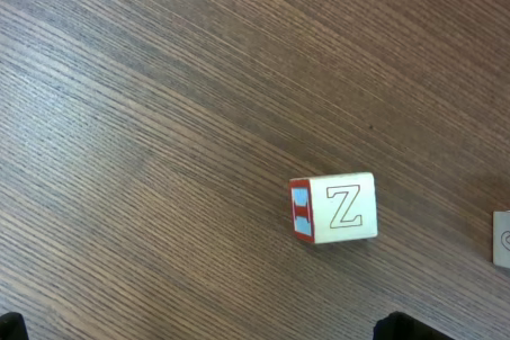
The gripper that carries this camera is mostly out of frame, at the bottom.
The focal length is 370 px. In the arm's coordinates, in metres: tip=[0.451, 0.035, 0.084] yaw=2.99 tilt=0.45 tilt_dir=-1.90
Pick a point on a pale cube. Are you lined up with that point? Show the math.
Pale cube: pixel (333, 198)
Where the gripper would land: (191, 265)
Error right in the image ≈ 0.061 m
Error up in the image ≈ 0.035 m
Image right, in the arm's axes = (cos(yaw), sin(yaw)) = (cos(2.99), sin(2.99)) = (-0.989, 0.151)
Image up, in the arm's axes = (-sin(yaw), cos(yaw)) = (-0.151, -0.989)
Move = error right · image right + error up · image up = 0.061 · (-0.989, 0.151) + 0.035 · (-0.151, -0.989) = (-0.066, -0.025) m
New position = tip + move = (0.451, 0.035) + (-0.066, -0.025) = (0.385, 0.010) m
Length of the move = √((-0.066)² + (-0.025)²) = 0.071 m
Lined up (within 0.02 m)? 0.071 ≥ 0.02, so no
